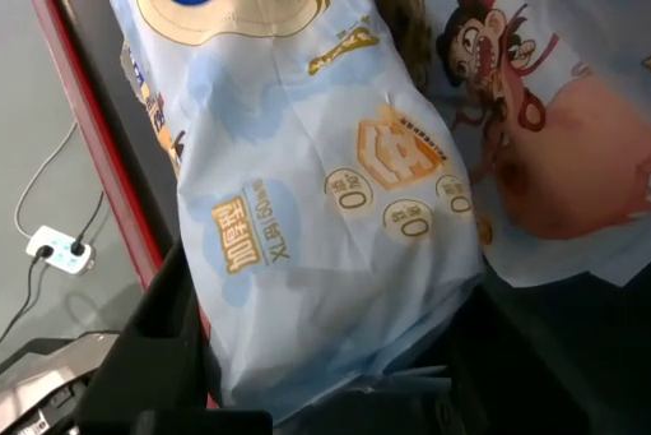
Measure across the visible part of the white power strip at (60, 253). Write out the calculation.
Real size ≈ 8.9 cm
Endpoints: (55, 266), (68, 237)
Size in the image = √((68 - 55)² + (266 - 237)²) = 32 px
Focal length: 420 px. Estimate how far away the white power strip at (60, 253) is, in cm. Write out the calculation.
Depth = focal length × real size / size in the image = 420 × 8.9 / 32 = 116.8 cm
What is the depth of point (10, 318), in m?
1.14
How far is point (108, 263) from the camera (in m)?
1.15
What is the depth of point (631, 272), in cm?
17.2
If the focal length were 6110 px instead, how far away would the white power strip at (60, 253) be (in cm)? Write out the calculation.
Depth = focal length × real size / size in the image = 6110 × 8.9 / 32 = 1699.3 cm
